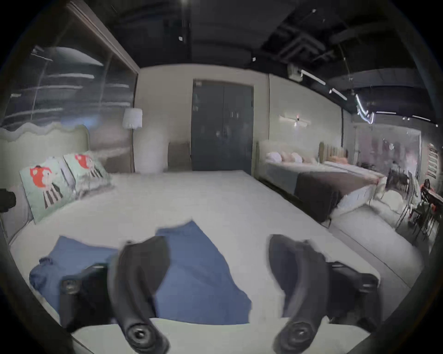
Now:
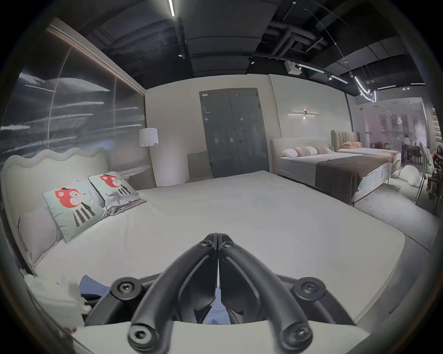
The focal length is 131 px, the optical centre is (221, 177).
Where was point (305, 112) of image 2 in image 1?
[298, 119]
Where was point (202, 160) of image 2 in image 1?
[183, 150]
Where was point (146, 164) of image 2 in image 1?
[127, 147]
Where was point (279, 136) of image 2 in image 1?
[266, 138]
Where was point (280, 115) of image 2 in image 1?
[271, 117]
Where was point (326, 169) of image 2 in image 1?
[308, 180]
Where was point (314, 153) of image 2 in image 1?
[298, 161]
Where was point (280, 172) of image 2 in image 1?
[260, 175]
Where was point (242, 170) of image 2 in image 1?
[223, 166]
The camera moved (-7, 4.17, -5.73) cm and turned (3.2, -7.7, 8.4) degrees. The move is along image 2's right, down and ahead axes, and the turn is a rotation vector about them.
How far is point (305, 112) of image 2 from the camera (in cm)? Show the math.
In image 1: (298, 119)
Lens distortion: too large to triangulate
Estimated depth ~ 291.7 cm
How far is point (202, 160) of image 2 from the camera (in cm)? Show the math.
In image 1: (183, 150)
Lens distortion: small
Without the rotation = (183, 150) rotated by (-3.2, 7.7, -8.4) degrees = (199, 163)
Shift in x = 199 - 202 = -3 px, too small to triangulate
Estimated depth ~ 221.0 cm
